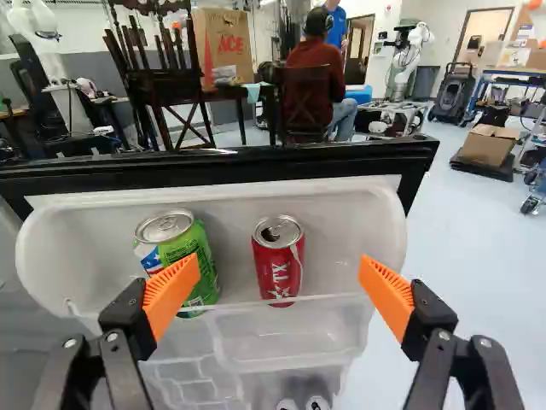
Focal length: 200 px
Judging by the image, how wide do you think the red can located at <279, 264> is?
5.1 cm
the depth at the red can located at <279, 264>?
20.1 cm
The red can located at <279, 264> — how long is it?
9.3 cm
